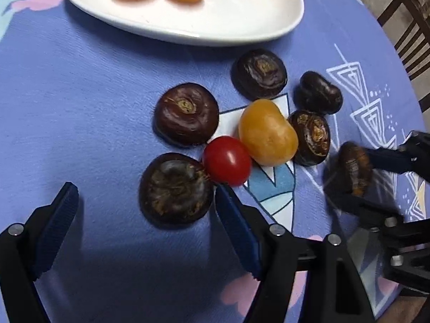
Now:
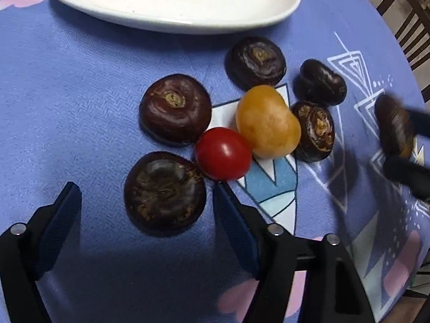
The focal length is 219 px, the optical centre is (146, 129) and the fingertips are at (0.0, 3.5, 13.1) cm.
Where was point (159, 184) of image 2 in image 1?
[172, 182]
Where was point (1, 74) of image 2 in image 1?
[16, 75]
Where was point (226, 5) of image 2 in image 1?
[233, 18]
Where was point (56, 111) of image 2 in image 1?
[74, 113]
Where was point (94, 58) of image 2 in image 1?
[109, 64]
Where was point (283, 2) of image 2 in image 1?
[287, 16]
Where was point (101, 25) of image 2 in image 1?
[116, 32]
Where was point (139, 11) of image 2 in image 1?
[152, 22]
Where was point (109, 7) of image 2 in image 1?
[124, 16]
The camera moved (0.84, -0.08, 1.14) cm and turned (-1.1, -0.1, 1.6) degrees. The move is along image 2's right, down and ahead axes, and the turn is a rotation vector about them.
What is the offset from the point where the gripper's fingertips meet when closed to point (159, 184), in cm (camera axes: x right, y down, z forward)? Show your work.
Match in image 1: (172, 182)
Lens distortion: small
Without the rotation = (172, 182) rotated by (1.1, 0.1, -1.6) degrees = (174, 177)
Shift in x = 174 - 159 = 15 px
Pixels from centre = 174 - 146 = 28 px
Depth = (focal length × move right - pixels from centre × move ahead) / shift = (219 × 0.84 - 28 × 1.14) / 15 = (183.96 - 31.92) / 15 = 152.04 / 15 = 10.1 cm
Right of the camera = (x - centre x) × depth / focal length = (159 - 146) × 10.1 / 219 = 0.6 cm
Down from the camera = (y - centre y) × depth / focal length = (184 - 129) × 10.1 / 219 = 2.5 cm
Offset = (right, down, depth) - fingertips = (0.6, 2.5, 10.1) - (0.0, 3.5, 13.1) = (0.6, -1.0, -3.0) cm
If I closed now, would that point be between the fingertips? maybe
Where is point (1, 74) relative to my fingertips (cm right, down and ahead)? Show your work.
Match in image 1: (16, 75)
Lens distortion: too large to triangulate
Depth ≈ 15.1 cm
Right of the camera ≈ -12.2 cm
Down from the camera ≈ -4.7 cm
Offset = (right, down, depth) - fingertips = (-12.2, -4.7, 15.1) - (0.0, 3.5, 13.1) = (-12.2, -8.2, 2.0) cm
If I closed now, would that point be between the fingertips? no
